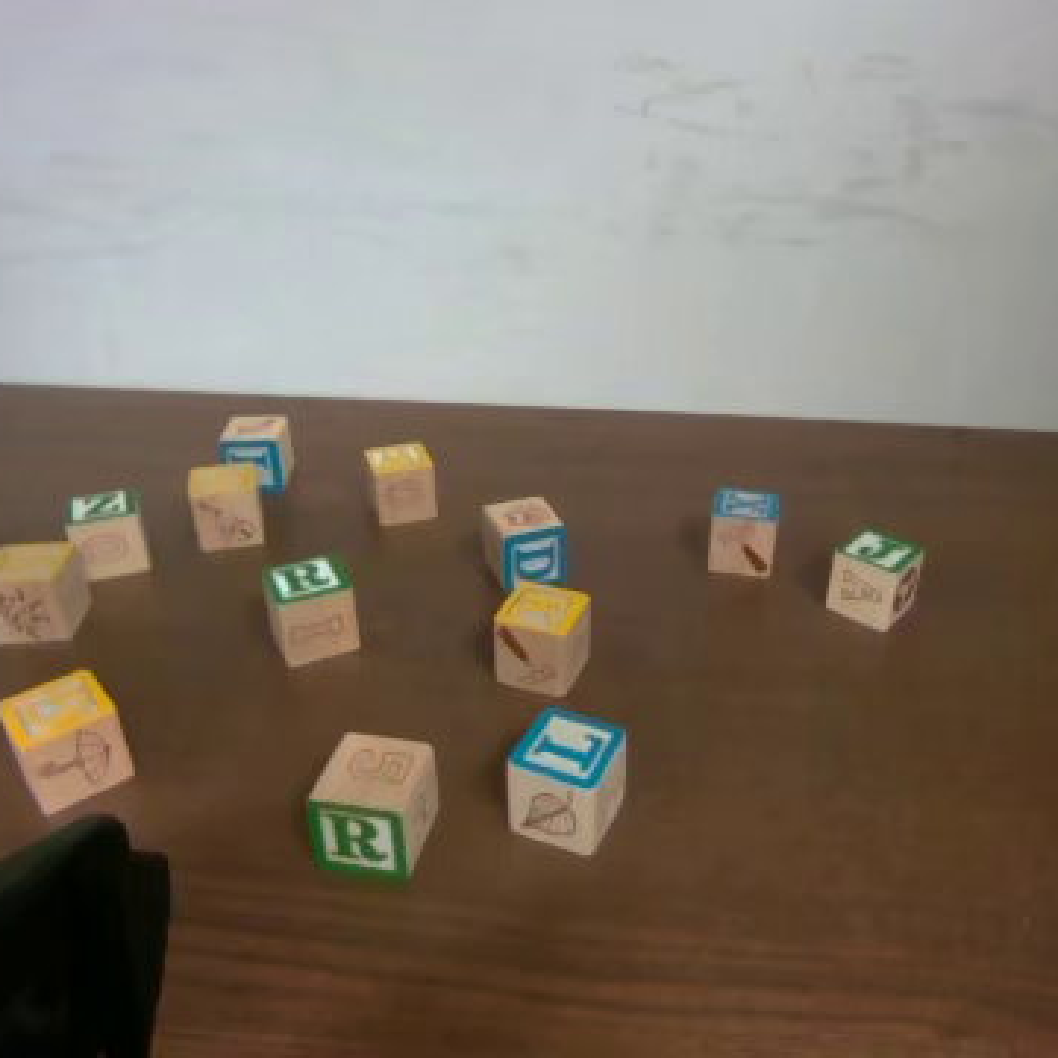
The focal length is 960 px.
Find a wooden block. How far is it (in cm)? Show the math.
Pixel: (63, 724)
Edges: (46, 686), (89, 795)
Apparent size = √((89 − 46)² + (795 − 686)²) = 117 px
True size ≈ 4.0 cm
Distance = focal length × true size ÷ apparent size = 960 × 4.0 ÷ 117 = 32.8 cm
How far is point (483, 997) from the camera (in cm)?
26.4
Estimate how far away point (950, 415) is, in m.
0.62
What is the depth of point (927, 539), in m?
0.49
